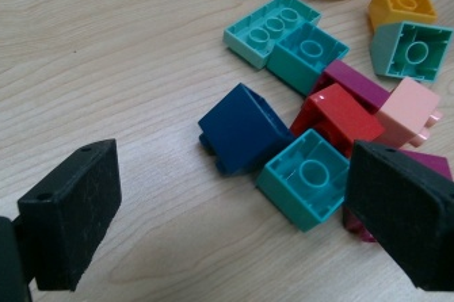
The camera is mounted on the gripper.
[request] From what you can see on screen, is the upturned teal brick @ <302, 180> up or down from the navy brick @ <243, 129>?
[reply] down
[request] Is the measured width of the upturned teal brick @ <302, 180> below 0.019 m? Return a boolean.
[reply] false
